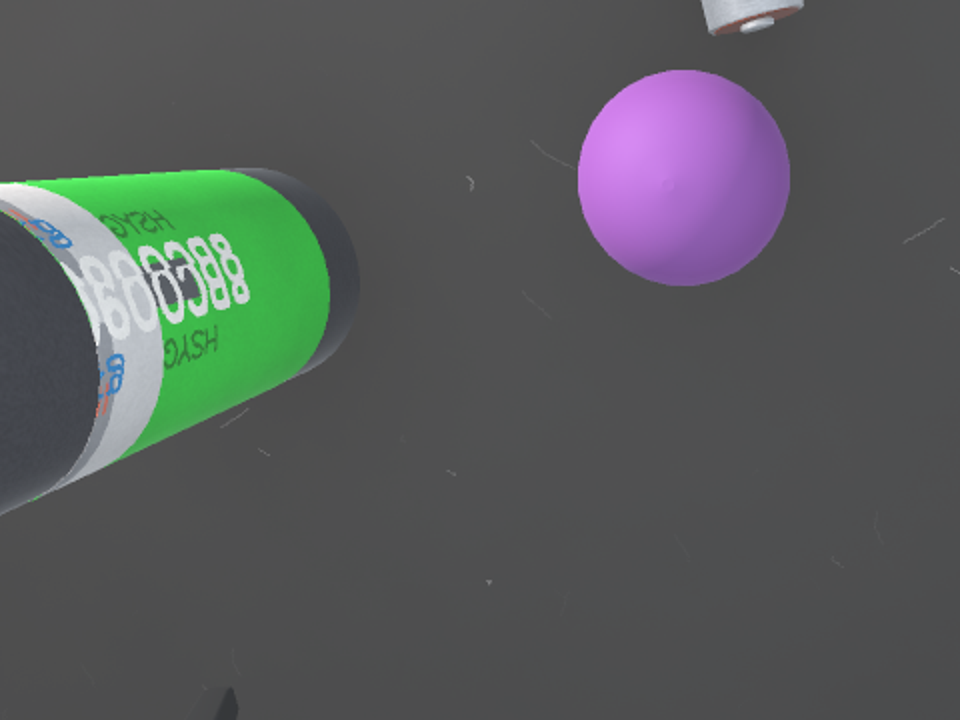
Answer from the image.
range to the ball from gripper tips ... 9.2 centimeters.
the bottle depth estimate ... 15.9 centimeters.
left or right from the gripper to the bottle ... Left.
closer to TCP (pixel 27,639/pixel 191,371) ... Pixel 191,371.
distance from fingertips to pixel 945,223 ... 13.0 centimeters.
